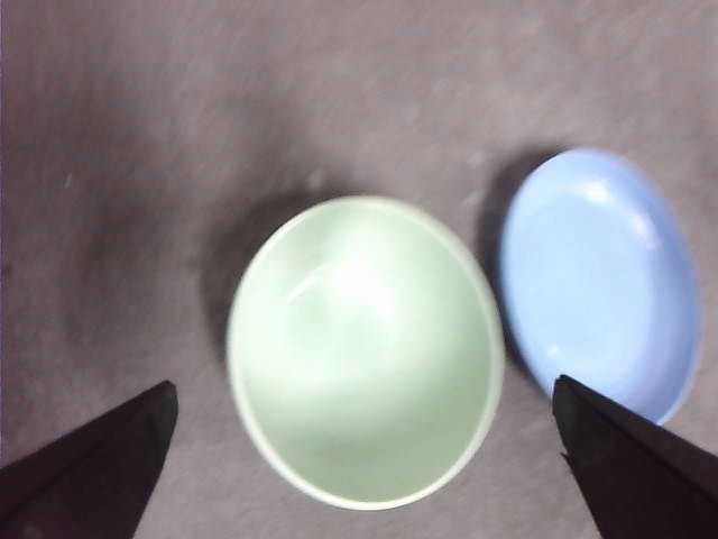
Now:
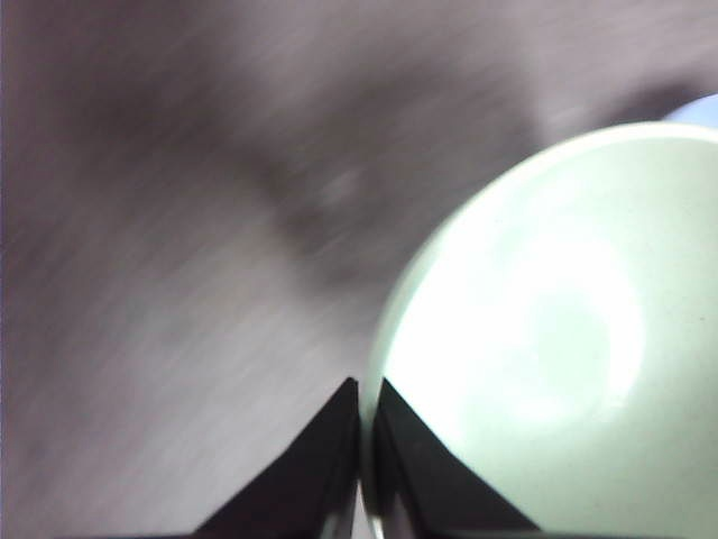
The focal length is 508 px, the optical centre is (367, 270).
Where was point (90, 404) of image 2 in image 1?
[113, 315]
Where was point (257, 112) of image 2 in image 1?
[261, 120]
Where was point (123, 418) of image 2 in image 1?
[139, 330]
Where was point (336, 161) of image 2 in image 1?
[314, 162]
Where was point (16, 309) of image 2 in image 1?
[66, 231]
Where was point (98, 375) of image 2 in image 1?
[123, 293]
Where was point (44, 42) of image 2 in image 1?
[116, 50]
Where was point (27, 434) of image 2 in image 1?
[58, 332]
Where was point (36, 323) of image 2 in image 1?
[80, 245]
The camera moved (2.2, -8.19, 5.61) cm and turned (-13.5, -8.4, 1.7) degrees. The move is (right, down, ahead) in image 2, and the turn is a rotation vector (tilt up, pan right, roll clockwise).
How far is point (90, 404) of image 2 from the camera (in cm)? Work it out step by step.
Same point in image 1: (113, 315)
Lens distortion: small
Without the rotation = (113, 315) rotated by (13.5, 8.4, -1.7) degrees = (199, 201)
Shift in y = 201 - 404 = -203 px
Pixels from centre = 201 - 270 = -69 px
Depth = (focal length · move down - pixels from centre · move ahead) / shift = (508 · (-8.19) - (-69) · 5.61) / (-203) = (-4160.52 - (-387.09)) / (-203) = -3773.43 / (-203) = 18.6 cm
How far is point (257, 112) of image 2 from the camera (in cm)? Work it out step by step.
Same point in image 1: (261, 120)
Lens distortion: small
Without the rotation = (261, 120) rotated by (13.5, 8.4, -1.7) degrees = (324, -15)
Shift in y = -15 - 112 = -127 px
Pixels from centre = -15 - 270 = -285 px
Depth = (focal length · move down - pixels from centre · move ahead) / shift = (508 · (-8.19) - (-285) · 5.61) / (-127) = (-4160.52 - (-1598.85)) / (-127) = -2561.67 / (-127) = 20.2 cm
